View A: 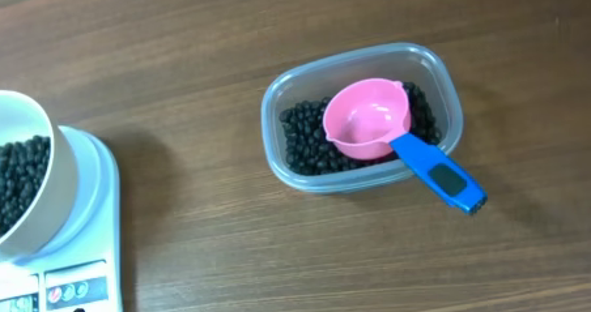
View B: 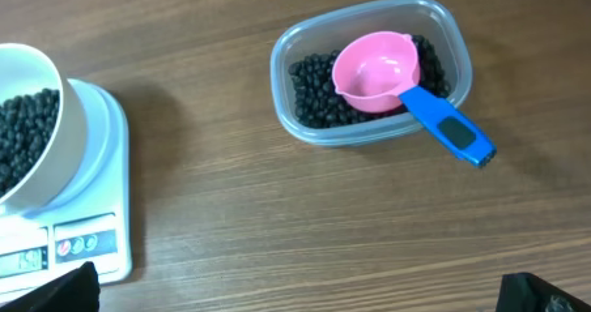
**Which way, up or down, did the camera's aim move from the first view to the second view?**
down

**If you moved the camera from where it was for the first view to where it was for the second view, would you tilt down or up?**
down

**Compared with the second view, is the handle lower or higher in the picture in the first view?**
lower

